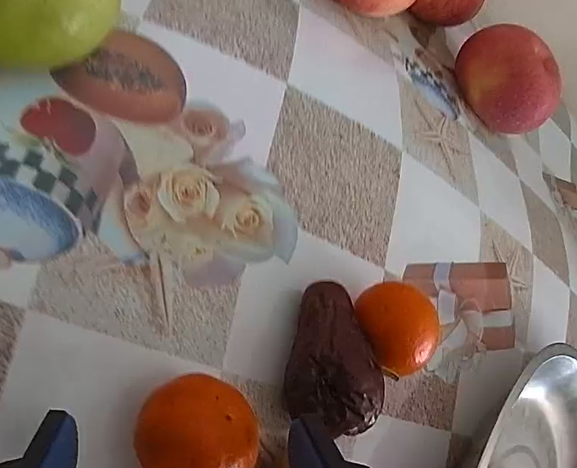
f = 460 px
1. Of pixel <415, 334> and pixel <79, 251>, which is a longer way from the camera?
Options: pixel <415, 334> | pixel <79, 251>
pixel <415, 334>
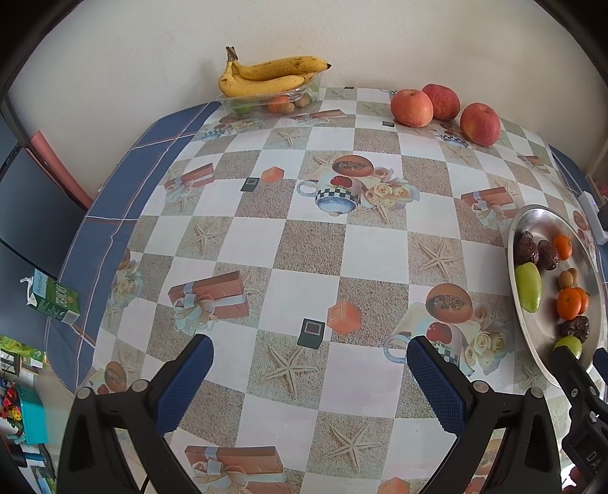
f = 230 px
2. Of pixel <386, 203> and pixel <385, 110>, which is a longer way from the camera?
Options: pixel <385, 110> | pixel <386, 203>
pixel <385, 110>
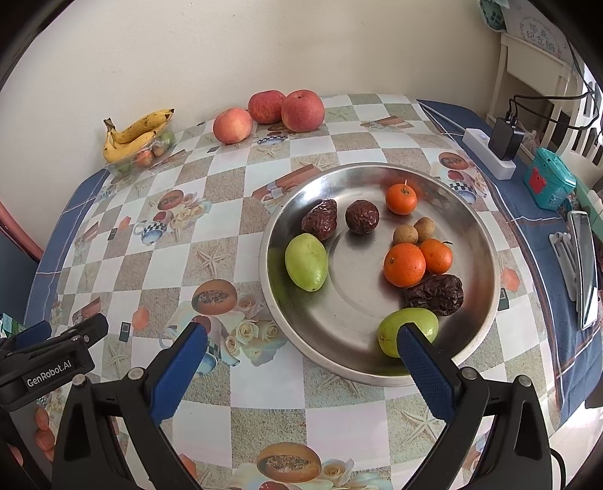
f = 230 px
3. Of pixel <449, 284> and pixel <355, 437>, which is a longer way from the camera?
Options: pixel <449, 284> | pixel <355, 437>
pixel <449, 284>
